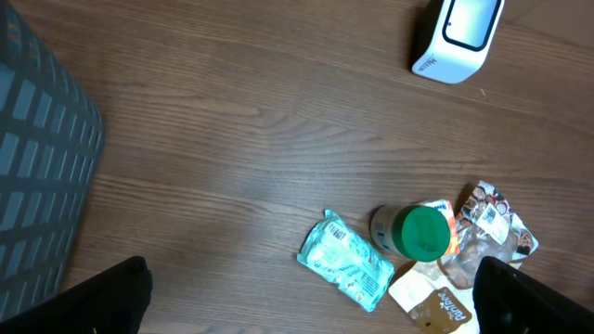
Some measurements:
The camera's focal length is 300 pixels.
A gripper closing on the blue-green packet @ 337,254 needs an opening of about 6.8 cm.
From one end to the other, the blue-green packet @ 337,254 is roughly 12.1 cm.
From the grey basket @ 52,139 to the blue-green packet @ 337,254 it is 32.2 cm.
